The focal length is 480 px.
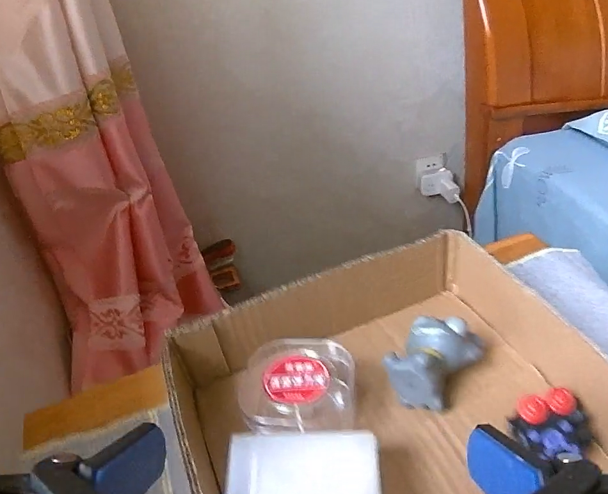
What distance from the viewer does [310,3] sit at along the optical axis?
2.934 feet

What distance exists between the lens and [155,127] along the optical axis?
0.917 m

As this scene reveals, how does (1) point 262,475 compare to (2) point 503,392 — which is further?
(2) point 503,392

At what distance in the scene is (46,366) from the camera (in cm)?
59.1

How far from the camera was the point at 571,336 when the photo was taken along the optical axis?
267mm

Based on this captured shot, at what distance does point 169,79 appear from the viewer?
883mm

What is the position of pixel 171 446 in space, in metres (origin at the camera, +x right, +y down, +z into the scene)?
(-0.100, 0.145, 0.323)

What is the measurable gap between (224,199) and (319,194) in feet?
0.731

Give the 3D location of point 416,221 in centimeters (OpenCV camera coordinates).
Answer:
(29.7, -7.2, 124.1)

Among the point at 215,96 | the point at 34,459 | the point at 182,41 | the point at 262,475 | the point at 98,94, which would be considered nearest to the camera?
the point at 262,475

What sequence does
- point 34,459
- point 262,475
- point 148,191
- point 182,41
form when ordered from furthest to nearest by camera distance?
point 182,41 > point 148,191 > point 34,459 > point 262,475

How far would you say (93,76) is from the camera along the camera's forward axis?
0.547m

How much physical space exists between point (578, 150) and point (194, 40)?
2.653 ft

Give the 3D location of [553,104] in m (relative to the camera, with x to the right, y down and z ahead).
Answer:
(0.550, -0.338, 0.937)

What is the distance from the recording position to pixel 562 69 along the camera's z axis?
2.988 feet

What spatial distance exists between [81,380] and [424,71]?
0.949m

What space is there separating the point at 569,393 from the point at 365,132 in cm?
89.5

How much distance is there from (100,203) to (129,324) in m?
0.181

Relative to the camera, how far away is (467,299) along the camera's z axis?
1.280 ft

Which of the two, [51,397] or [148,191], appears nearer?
[51,397]

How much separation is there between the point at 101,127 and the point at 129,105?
11.4 centimetres

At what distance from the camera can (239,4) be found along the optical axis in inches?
33.66

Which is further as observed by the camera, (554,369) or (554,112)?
(554,112)
